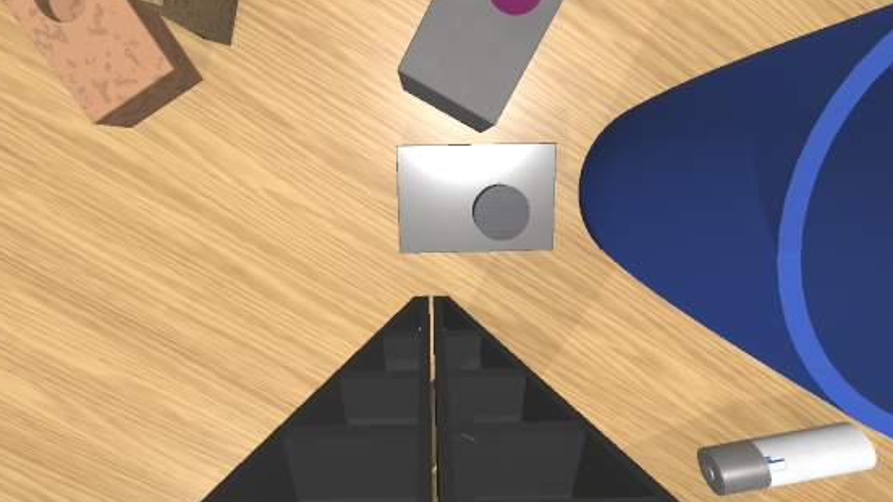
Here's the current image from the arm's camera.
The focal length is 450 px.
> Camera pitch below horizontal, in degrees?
79 degrees.
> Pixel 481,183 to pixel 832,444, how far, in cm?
20 cm.
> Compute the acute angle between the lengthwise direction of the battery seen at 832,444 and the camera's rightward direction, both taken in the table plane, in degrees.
11 degrees.
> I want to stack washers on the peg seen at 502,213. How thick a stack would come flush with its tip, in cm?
1 cm.
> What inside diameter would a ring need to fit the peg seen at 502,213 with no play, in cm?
2 cm.
